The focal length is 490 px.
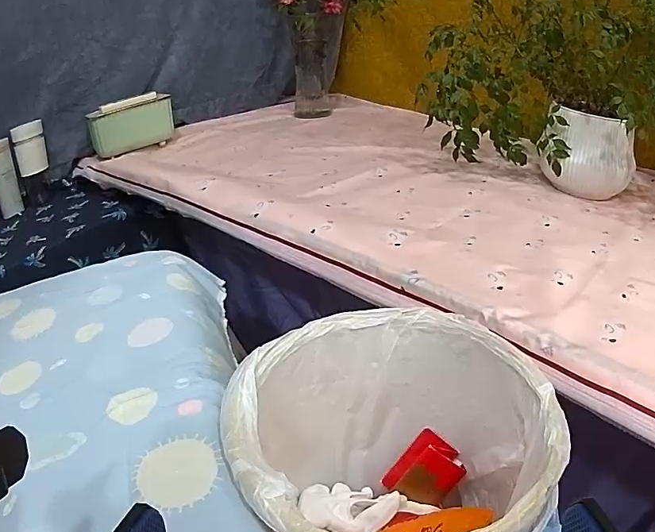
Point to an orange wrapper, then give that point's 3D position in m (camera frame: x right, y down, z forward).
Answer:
[430,526], at (0.086, 0.217, 0.366)

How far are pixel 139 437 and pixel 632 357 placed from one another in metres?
0.401

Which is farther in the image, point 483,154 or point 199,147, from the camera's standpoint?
point 199,147

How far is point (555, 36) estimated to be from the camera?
586 millimetres

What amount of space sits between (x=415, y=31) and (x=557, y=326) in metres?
0.950

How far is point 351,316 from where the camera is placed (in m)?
0.444

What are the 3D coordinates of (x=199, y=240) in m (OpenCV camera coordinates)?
(-0.266, -0.059, 1.009)

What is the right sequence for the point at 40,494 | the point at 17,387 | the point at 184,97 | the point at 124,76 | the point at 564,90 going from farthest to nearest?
the point at 184,97, the point at 124,76, the point at 564,90, the point at 17,387, the point at 40,494

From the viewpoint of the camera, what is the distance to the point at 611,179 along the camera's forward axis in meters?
0.646

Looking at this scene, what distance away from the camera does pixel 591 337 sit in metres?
0.369

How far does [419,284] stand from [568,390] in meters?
0.168

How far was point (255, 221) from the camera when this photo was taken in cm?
61.7

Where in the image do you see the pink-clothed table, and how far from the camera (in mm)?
(522,260), 498 mm

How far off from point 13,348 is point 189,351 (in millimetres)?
232

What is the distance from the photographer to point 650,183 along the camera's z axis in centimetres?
77.0

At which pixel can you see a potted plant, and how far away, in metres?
[593,148], 0.632 metres

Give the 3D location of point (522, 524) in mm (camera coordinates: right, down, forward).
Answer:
(114, 147, 241)

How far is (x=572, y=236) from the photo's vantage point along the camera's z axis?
21.94 inches

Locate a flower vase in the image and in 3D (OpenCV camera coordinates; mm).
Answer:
(315, 69), at (-38, -517, 1214)

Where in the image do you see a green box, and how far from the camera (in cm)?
(129, 125), 101.0 cm

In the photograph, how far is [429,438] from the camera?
1.547ft

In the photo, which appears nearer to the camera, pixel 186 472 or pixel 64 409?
pixel 186 472

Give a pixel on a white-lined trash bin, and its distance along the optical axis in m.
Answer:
[275, 379], 0.402 m
